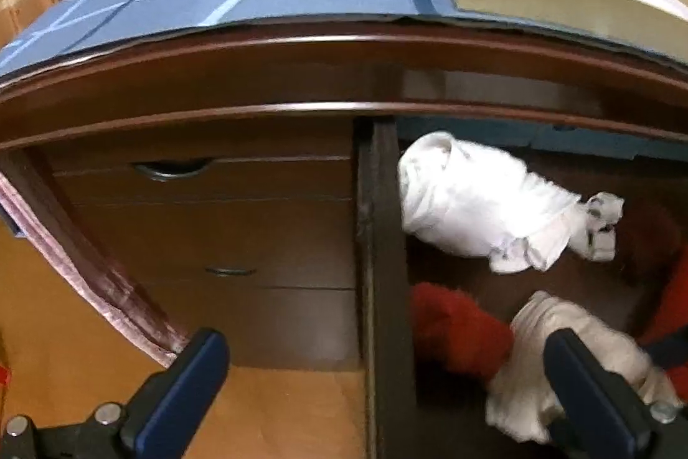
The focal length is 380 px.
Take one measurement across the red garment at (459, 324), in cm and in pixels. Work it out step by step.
Real span ≈ 3.5 cm
Edges: (443, 365), (470, 297)
Span in the image = sqrt((470 - 443)^2 + (365 - 297)^2) = 73 px
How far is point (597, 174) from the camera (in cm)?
31.6
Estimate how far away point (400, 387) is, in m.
0.125
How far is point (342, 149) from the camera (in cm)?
26.0
